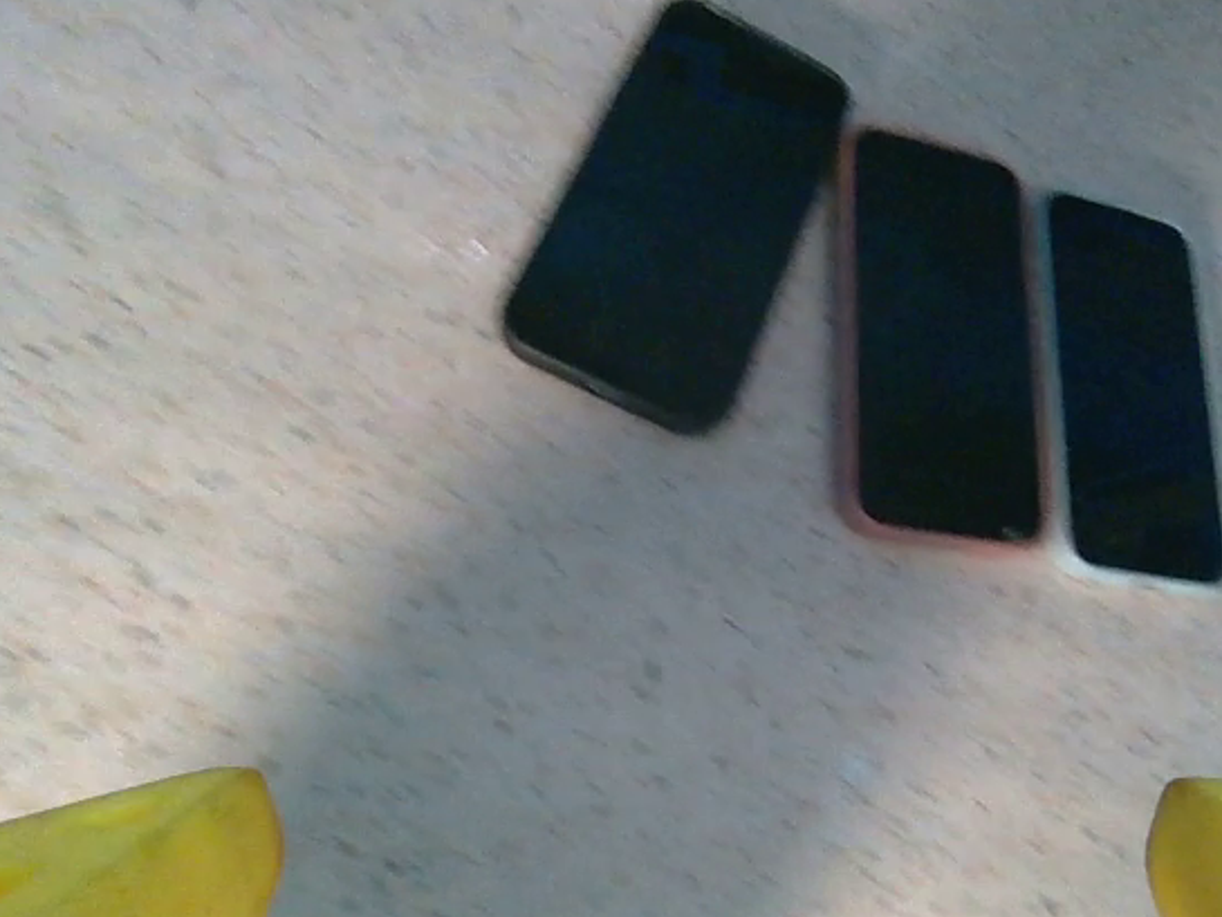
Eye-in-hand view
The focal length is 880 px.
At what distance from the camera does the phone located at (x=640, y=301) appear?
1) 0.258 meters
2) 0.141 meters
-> 1
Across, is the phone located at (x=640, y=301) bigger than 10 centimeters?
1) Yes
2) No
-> 2
